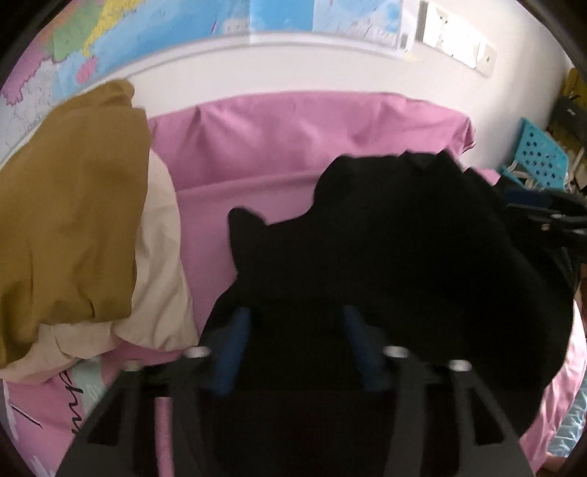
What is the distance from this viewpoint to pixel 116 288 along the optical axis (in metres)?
0.089

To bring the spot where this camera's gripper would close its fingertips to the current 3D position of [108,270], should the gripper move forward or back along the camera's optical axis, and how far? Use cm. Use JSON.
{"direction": "back", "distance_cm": 4.4}

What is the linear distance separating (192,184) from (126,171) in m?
0.173

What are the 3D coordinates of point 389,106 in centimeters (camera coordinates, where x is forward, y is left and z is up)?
(27.5, -14.8, 22.3)

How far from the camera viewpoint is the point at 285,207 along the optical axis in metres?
0.214

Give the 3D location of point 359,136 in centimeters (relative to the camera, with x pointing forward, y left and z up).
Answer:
(31.0, -10.2, 17.8)

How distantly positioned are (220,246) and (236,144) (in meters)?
0.148

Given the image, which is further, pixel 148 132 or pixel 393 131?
pixel 393 131

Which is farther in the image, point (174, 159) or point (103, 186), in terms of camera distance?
point (174, 159)

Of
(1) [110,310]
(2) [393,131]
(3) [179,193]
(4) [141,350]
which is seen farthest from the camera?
(2) [393,131]

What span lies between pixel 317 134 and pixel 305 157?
0.127ft

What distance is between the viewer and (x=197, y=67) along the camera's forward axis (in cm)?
17.7

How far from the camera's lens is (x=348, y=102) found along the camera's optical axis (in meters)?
0.263

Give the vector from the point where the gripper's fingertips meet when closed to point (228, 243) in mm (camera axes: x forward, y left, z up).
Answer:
(60, 56, 41)

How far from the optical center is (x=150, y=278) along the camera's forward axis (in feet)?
0.423

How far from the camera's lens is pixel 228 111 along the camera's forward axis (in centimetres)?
22.8

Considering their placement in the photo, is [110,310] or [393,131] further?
[393,131]

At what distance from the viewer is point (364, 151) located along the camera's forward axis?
0.331 m

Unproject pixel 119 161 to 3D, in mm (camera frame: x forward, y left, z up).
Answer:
(100, 107, 55)

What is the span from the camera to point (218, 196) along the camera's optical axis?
21.3 centimetres

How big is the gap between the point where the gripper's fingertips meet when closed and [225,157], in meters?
0.222

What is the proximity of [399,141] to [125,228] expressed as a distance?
40.6cm

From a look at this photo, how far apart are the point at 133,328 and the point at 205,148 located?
226 millimetres

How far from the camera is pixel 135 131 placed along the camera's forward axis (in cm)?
11.8

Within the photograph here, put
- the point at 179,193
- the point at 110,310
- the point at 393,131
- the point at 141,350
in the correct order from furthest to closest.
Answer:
the point at 393,131
the point at 179,193
the point at 141,350
the point at 110,310

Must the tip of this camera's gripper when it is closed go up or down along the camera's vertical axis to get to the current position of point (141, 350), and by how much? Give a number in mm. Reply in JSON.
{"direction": "down", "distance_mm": 37}

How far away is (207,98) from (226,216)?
160mm
